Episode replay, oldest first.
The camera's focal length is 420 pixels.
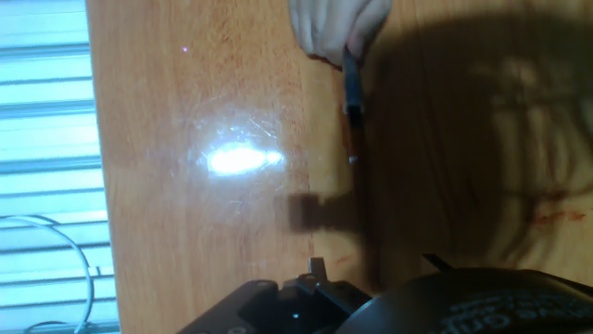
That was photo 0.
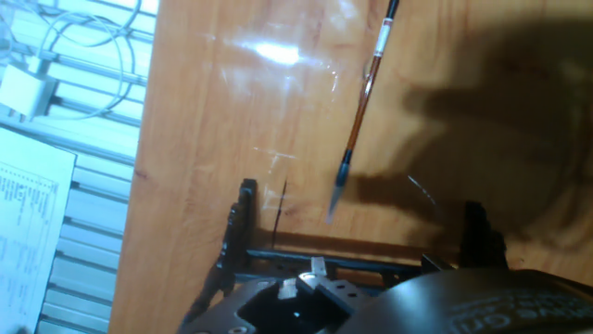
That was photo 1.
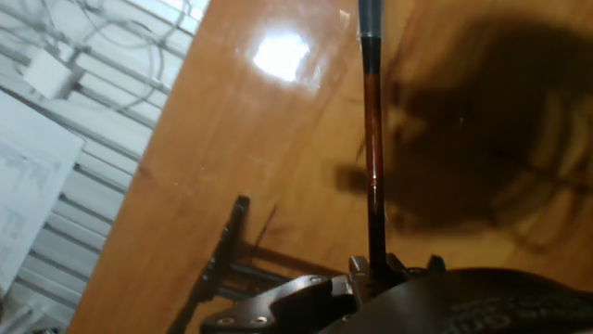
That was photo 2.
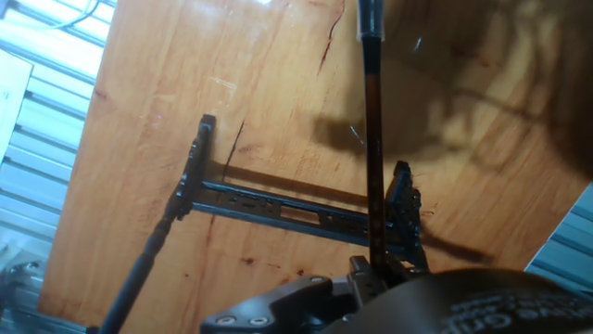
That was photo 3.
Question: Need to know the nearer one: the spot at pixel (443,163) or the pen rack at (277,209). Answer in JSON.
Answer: {"result": "pen rack at (277,209)"}

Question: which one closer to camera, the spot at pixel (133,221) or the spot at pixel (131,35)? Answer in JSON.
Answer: {"result": "spot at pixel (131,35)"}

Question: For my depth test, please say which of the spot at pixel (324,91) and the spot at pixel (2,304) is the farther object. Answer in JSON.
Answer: {"result": "spot at pixel (2,304)"}

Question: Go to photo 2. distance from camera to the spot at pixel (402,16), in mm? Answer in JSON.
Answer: {"result_mm": 440}

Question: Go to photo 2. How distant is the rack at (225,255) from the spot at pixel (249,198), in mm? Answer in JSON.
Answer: {"result_mm": 90}

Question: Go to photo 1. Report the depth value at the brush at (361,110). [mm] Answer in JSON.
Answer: {"result_mm": 436}

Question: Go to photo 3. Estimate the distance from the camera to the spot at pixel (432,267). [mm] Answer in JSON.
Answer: {"result_mm": 583}

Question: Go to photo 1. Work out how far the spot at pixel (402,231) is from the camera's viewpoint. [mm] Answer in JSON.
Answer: {"result_mm": 462}

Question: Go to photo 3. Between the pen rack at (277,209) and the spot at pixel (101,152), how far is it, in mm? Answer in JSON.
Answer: {"result_mm": 234}

